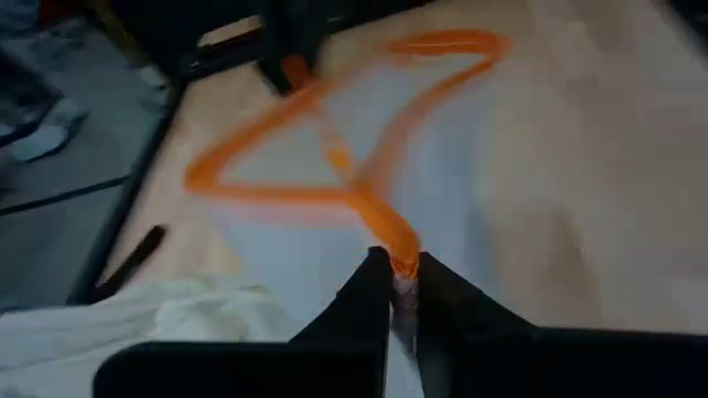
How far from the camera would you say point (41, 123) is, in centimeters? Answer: 316.9 centimeters.
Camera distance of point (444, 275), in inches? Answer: 3.2 inches.
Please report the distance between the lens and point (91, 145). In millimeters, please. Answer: 3040 millimeters.
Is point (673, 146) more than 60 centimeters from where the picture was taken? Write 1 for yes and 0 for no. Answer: 0
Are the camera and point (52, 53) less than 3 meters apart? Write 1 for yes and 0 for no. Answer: 0
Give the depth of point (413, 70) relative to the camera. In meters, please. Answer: 0.497 meters.
